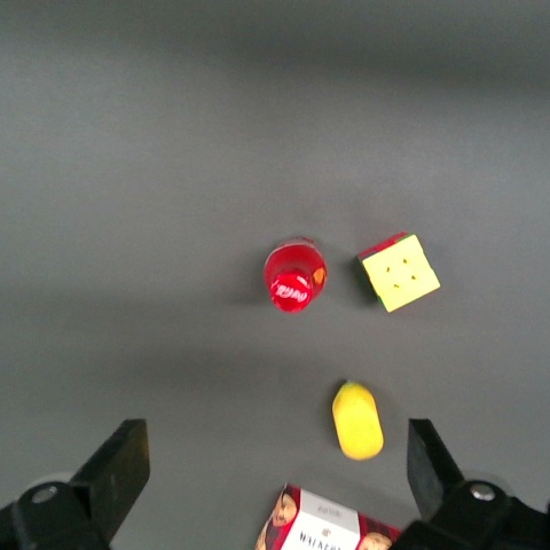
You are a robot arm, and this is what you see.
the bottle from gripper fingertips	16 cm
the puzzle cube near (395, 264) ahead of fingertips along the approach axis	27 cm
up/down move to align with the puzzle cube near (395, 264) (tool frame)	Up by 3 cm
